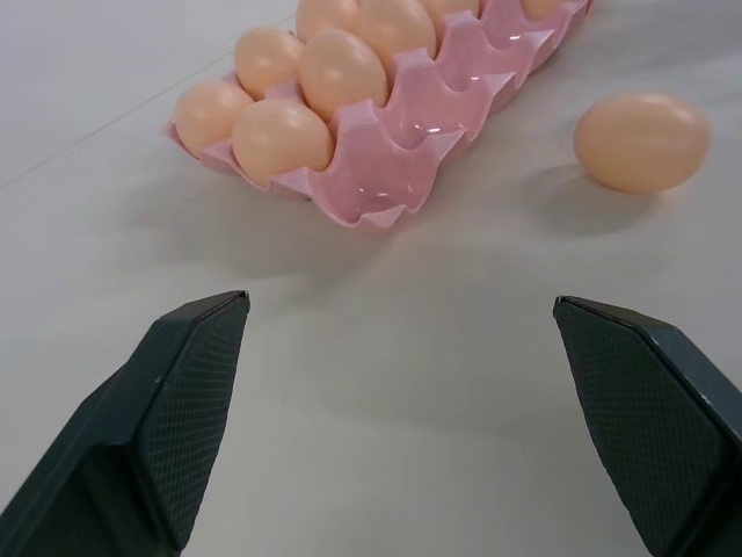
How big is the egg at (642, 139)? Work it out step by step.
Real span ~ 3.5 cm
Edge pixels: (642, 94), (642, 192)
Span in the image = 192 - 94 = 98 px
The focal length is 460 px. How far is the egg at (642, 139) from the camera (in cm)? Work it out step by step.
Distance from the camera = focal length * real span / span in the image = 460 * 3.5 / 98 = 16.4 cm
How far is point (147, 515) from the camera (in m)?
0.06
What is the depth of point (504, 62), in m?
0.22
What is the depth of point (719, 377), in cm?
6.4
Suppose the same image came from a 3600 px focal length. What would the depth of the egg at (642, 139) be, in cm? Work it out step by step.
Distance from the camera = focal length * real span / span in the image = 3600 * 3.5 / 98 = 128.6 cm
